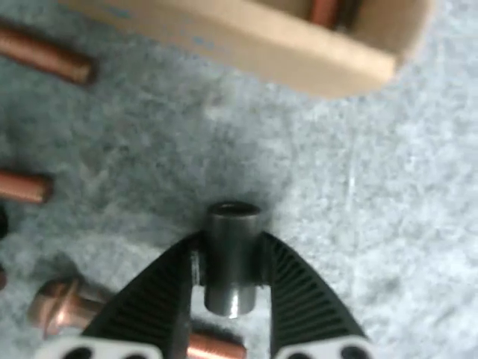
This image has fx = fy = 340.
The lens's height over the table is one hundred eighteen millimetres.
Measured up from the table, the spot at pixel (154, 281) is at thirty-two millimetres.
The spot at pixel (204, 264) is eighteen millimetres above the table.
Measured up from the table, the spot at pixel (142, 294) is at thirty-seven millimetres.
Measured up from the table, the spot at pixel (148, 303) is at thirty-nine millimetres.
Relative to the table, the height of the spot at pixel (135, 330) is forty-eight millimetres.
